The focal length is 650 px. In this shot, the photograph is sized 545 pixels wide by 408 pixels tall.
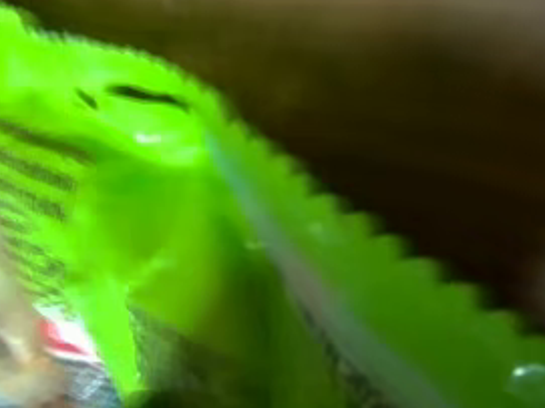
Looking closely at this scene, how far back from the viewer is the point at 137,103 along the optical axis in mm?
102

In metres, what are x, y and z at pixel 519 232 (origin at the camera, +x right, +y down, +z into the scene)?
(0.031, 0.004, 0.081)

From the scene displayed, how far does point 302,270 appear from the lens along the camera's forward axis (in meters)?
0.08

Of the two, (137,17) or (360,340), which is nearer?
(360,340)

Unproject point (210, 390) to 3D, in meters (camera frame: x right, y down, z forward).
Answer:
(-0.008, 0.024, 0.086)

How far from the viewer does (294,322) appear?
8.4 cm

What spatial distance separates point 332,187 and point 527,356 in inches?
1.41

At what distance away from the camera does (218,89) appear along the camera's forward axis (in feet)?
0.34

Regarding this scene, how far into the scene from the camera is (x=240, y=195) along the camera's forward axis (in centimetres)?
9.1

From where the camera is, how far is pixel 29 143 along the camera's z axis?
0.11 metres

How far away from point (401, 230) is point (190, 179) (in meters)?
0.03

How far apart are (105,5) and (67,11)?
0.01 metres

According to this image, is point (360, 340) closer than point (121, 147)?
Yes

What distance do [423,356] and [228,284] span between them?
0.091ft

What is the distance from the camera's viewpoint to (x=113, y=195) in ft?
0.33

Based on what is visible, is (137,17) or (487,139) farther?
(137,17)

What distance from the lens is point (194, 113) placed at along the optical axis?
98 millimetres

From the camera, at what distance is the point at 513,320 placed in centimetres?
8.6

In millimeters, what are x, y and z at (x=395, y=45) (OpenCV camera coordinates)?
(15, -20, 80)

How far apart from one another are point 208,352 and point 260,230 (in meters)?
0.02
